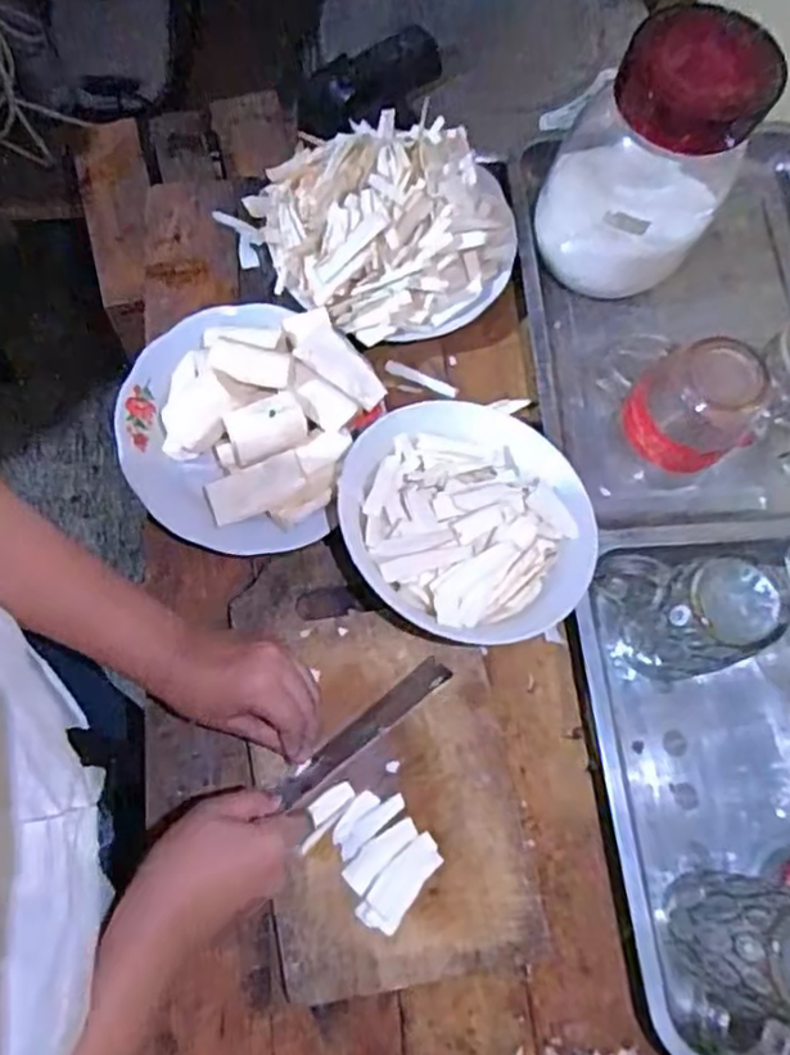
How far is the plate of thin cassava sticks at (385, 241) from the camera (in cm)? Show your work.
Endpoints: (242, 268), (475, 152)
Actual span ≈ 22.0 cm
Span in pixels = √((475 - 242)² + (268 - 152)²) = 260 px
Focal length ≈ 800 px
Depth = focal length × actual span / span in pixels = 800 × 22.0 / 260 = 67.7 cm
